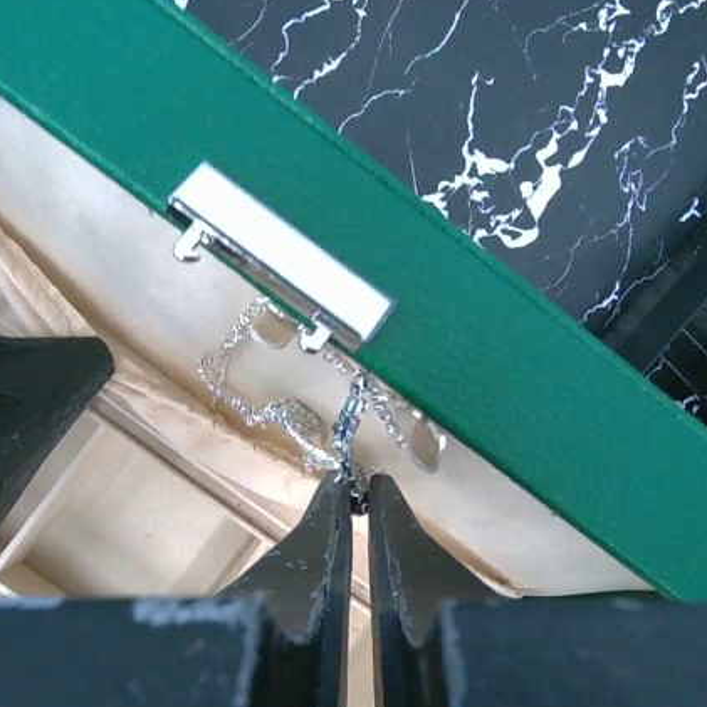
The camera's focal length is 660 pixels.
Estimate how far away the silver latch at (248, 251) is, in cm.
8.9
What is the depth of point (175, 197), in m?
0.087
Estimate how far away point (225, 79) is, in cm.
9.5
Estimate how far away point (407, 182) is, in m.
0.325
